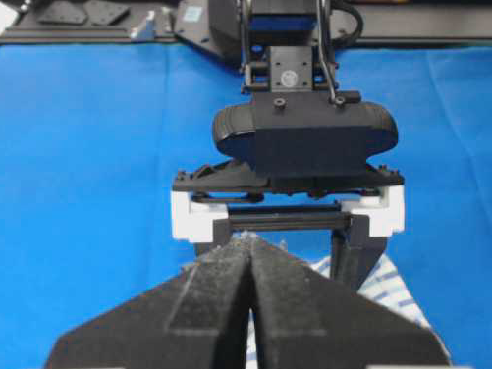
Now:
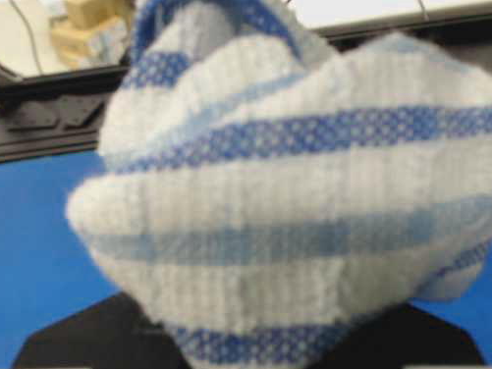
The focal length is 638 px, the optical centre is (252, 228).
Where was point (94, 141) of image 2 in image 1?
[120, 38]
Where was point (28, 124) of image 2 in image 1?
[58, 18]
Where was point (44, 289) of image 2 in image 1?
[70, 145]
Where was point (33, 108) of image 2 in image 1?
[64, 6]
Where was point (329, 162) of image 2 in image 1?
out of view
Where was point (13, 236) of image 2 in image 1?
[43, 102]
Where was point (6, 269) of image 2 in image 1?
[36, 126]
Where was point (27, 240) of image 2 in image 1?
[56, 107]
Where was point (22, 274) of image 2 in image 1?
[50, 131]
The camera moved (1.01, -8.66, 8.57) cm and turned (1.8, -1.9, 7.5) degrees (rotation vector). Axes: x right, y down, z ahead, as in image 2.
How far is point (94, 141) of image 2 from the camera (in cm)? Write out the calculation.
In image 1: (120, 38)
Lens distortion: small
With the camera's turn undone = (120, 38) rotated by (-1.8, 1.9, -7.5) degrees = (121, 78)
Disparity in y = 78 - 141 = -63 px
Pixels from centre = 78 - 228 = -150 px
Depth = (focal length * move down - pixels from centre * move ahead) / disparity = (638 * (-8.66) - (-150) * 8.57) / (-63) = (-5525.08 - (-1285.5)) / (-63) = -4239.58 / (-63) = 67.3 cm
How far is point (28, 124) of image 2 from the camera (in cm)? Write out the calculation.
In image 1: (58, 18)
Lens distortion: small
With the camera's turn undone = (58, 18) rotated by (-1.8, 1.9, -7.5) degrees = (59, 67)
Disparity in y = 67 - 124 = -57 px
Pixels from centre = 67 - 228 = -161 px
Depth = (focal length * move down - pixels from centre * move ahead) / disparity = (638 * (-8.66) - (-161) * 8.57) / (-57) = (-5525.08 - (-1379.77)) / (-57) = -4145.31 / (-57) = 72.7 cm
